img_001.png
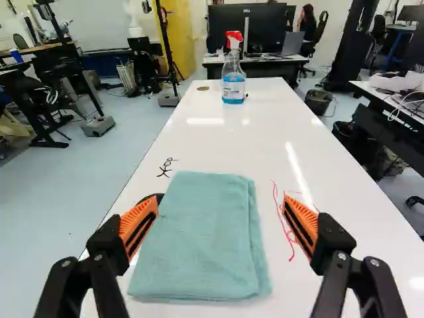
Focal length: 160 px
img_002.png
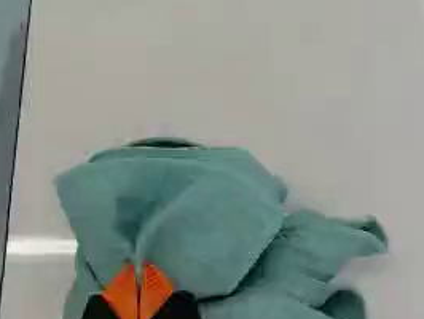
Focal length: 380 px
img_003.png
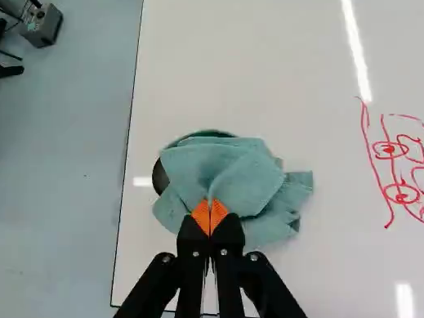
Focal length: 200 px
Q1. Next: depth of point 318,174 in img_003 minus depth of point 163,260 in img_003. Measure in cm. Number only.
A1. 12.8

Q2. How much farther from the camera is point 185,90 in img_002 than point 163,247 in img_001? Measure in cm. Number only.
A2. 6.5

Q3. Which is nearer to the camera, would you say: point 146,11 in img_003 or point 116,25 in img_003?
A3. point 146,11 in img_003

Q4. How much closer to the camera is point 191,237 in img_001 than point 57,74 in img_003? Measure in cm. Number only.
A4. 139.5

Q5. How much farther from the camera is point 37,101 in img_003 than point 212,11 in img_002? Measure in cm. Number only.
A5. 126.0

